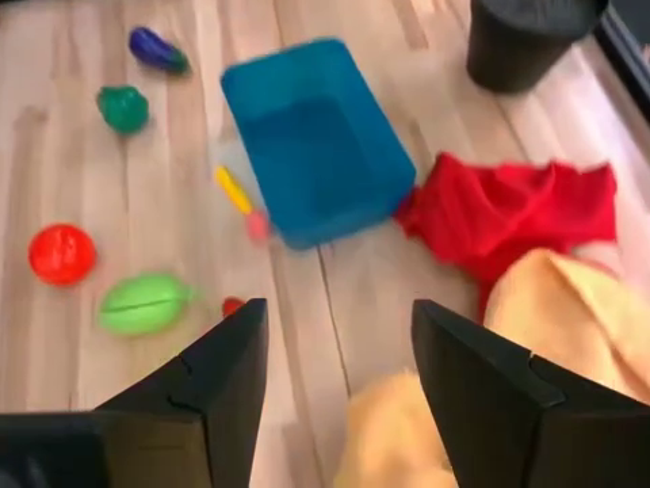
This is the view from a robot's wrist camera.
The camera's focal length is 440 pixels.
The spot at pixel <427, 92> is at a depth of 0.488 m.
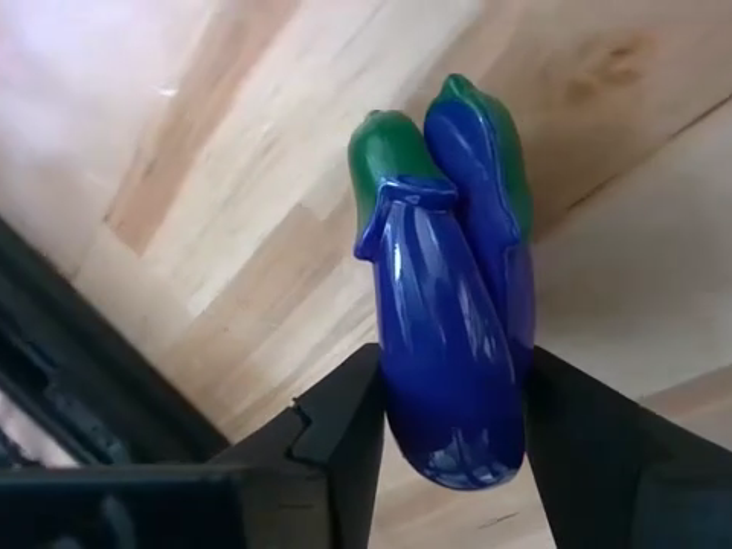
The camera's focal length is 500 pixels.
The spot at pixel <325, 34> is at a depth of 0.133 m.
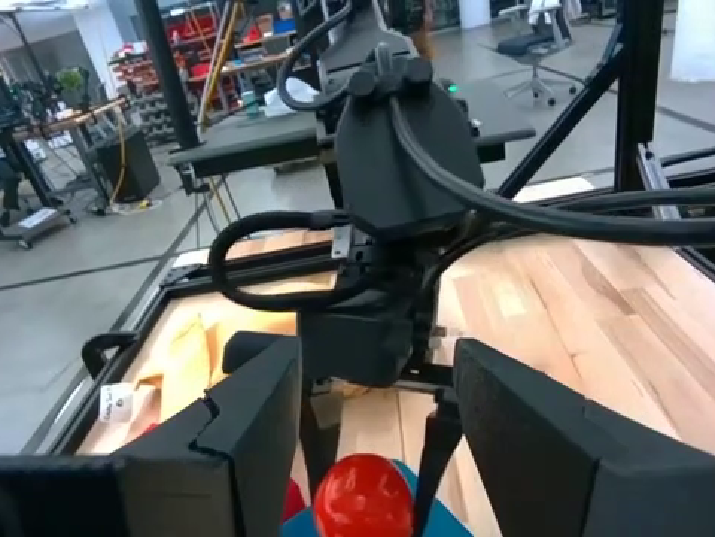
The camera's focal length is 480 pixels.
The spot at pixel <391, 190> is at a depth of 0.224 m.
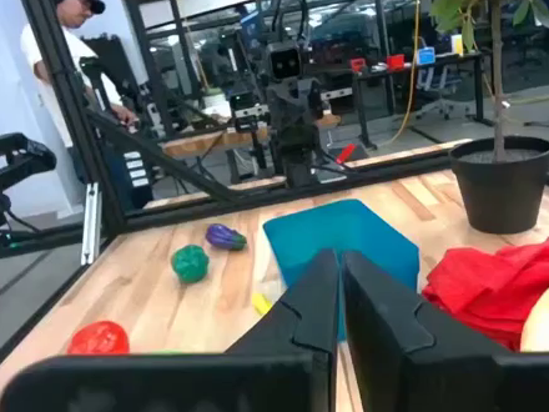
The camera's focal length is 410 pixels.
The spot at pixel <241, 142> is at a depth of 1.802 m.
